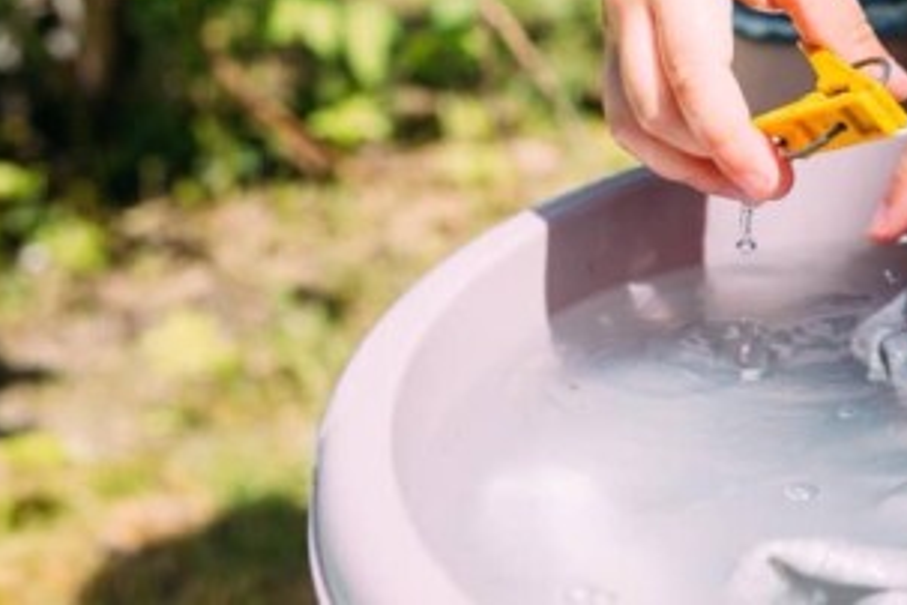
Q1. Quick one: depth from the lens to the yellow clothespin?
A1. 118.2 cm

